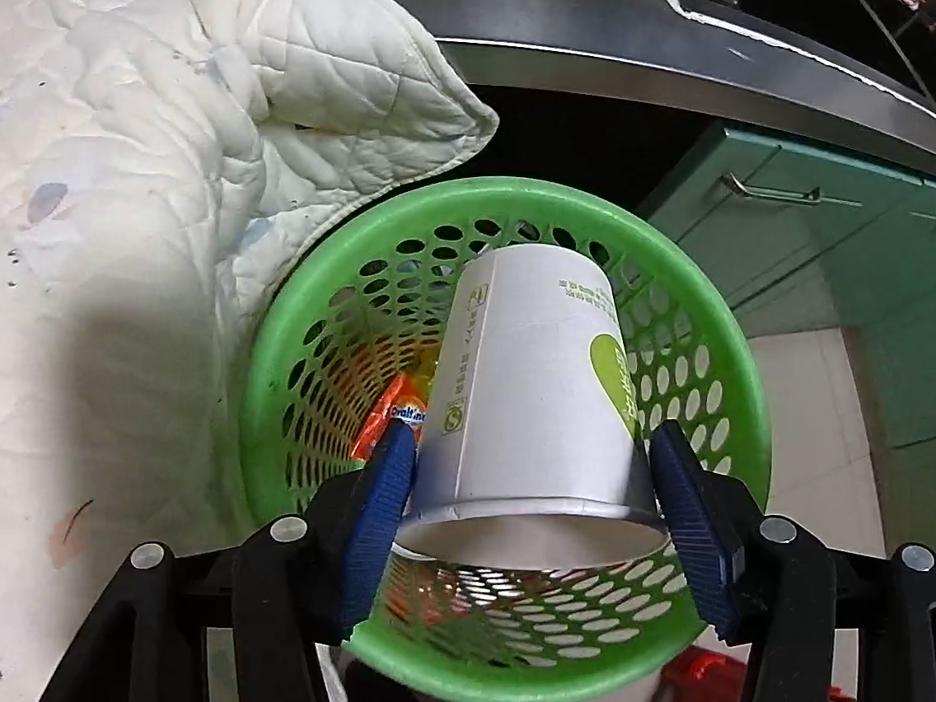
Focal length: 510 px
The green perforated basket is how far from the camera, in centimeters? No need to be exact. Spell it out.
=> Twenty-eight centimetres
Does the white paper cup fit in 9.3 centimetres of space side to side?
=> Yes
